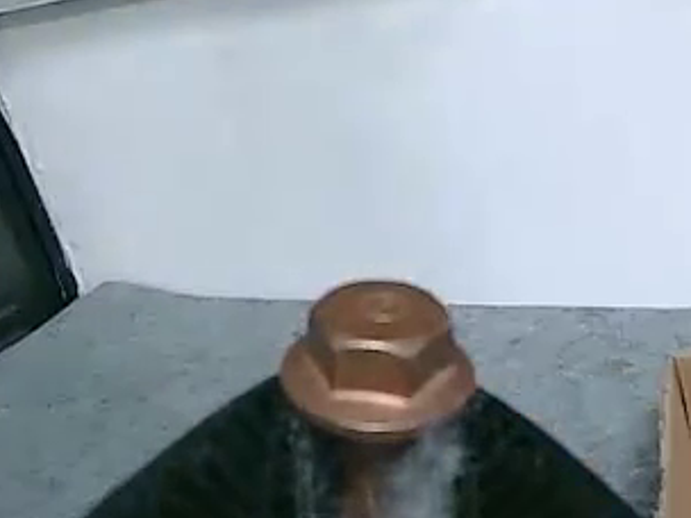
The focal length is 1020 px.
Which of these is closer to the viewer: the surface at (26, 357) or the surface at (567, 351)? The surface at (567, 351), by the look of it.
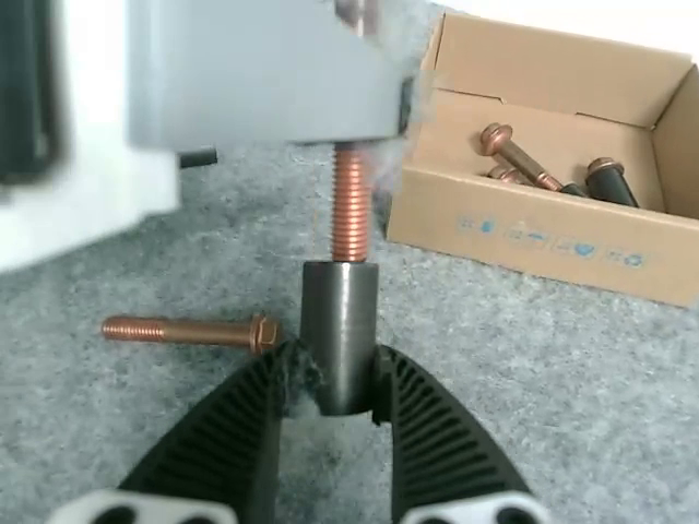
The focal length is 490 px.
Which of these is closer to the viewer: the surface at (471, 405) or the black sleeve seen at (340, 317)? The black sleeve seen at (340, 317), by the look of it.
